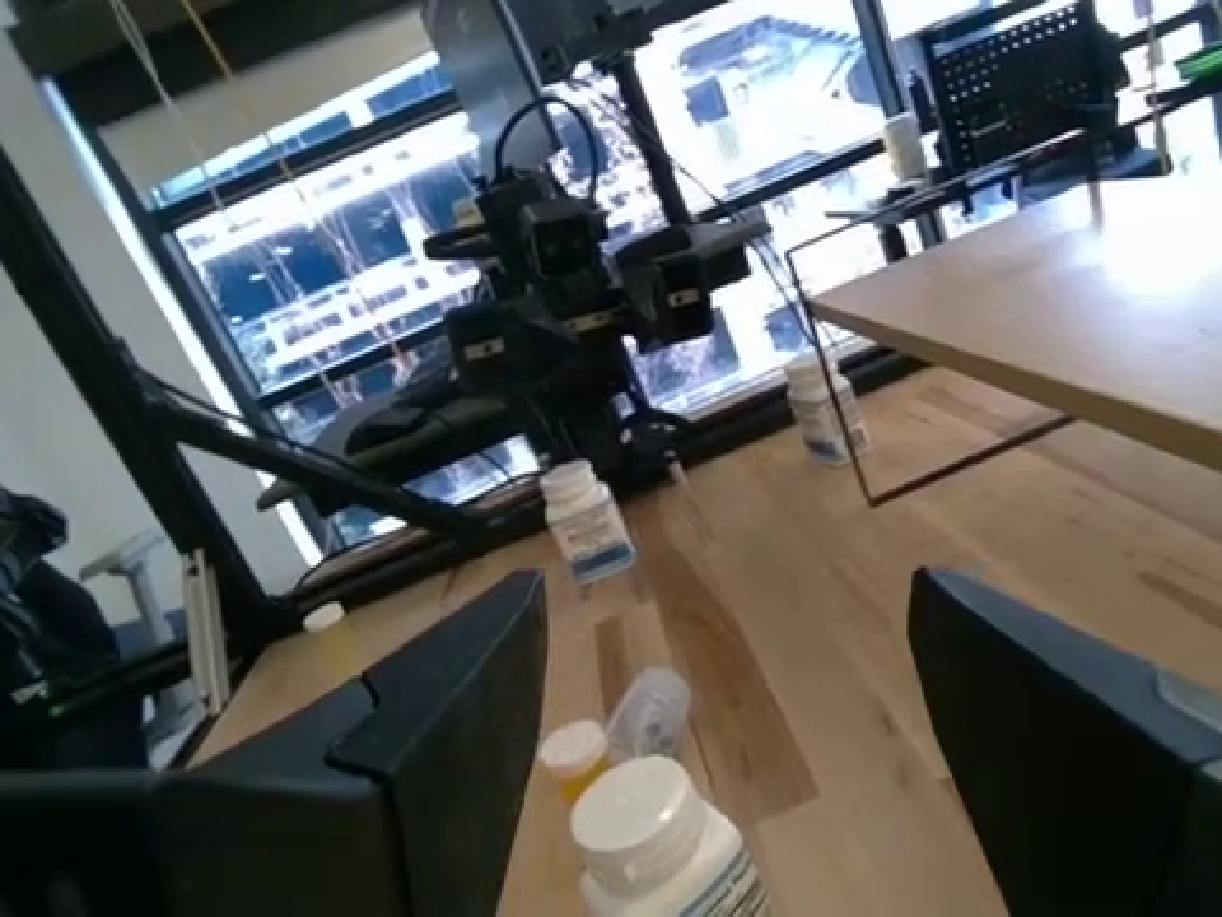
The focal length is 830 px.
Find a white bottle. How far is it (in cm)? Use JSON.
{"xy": [660, 844], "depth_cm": 23.9}
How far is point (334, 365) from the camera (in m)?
2.738
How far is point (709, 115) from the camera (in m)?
2.645
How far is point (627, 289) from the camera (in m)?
0.595
